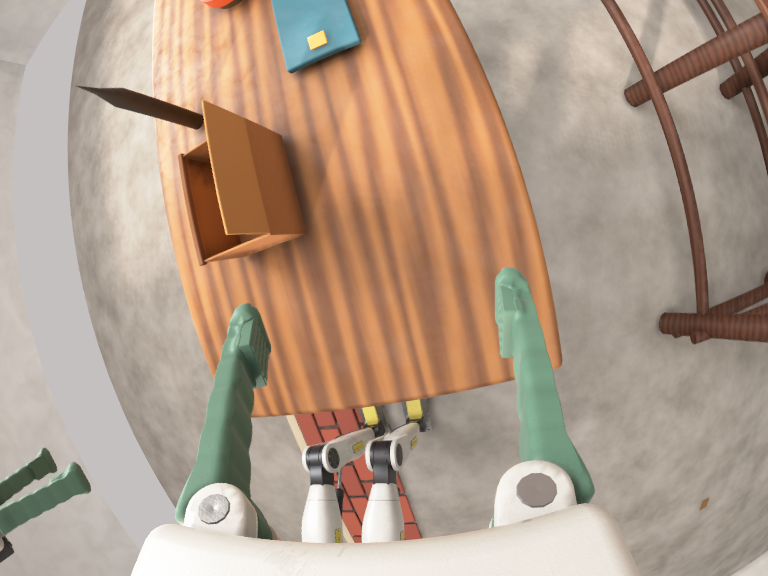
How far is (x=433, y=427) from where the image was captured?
1.364 m

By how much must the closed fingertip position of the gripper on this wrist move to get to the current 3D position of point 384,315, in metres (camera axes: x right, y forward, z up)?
(0.004, 0.284, -0.025)

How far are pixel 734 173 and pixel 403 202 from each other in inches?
66.47

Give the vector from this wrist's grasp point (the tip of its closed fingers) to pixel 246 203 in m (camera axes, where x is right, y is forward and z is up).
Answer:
(-0.146, 0.156, 0.104)

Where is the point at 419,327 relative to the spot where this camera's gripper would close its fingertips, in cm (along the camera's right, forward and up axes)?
(5.2, 27.5, -4.1)

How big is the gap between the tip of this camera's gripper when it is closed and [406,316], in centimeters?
28.0

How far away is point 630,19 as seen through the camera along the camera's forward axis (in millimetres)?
850

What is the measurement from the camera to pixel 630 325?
1.102m

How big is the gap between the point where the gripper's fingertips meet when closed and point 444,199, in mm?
284

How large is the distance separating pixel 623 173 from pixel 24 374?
552.6 cm

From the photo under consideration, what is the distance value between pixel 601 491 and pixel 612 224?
4.321ft

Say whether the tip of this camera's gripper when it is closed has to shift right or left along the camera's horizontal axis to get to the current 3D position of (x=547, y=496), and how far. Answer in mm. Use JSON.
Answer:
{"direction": "right", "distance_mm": 38}

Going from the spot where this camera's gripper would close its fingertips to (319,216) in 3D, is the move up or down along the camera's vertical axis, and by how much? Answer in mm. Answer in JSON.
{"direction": "up", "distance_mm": 114}

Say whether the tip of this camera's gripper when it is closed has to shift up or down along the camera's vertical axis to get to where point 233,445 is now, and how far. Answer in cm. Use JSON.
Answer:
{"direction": "down", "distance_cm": 3.8}

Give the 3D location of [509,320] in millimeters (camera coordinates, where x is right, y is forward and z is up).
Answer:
(53, 134, -14)

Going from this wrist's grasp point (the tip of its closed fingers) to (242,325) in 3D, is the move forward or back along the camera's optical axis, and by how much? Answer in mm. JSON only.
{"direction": "back", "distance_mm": 20}

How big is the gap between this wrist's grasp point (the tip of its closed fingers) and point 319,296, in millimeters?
315

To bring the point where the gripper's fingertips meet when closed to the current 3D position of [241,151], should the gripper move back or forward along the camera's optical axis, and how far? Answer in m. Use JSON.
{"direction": "forward", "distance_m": 0.162}

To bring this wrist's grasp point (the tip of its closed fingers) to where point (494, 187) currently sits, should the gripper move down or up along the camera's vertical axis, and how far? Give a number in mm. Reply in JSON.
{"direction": "up", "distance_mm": 142}

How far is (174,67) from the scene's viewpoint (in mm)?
479
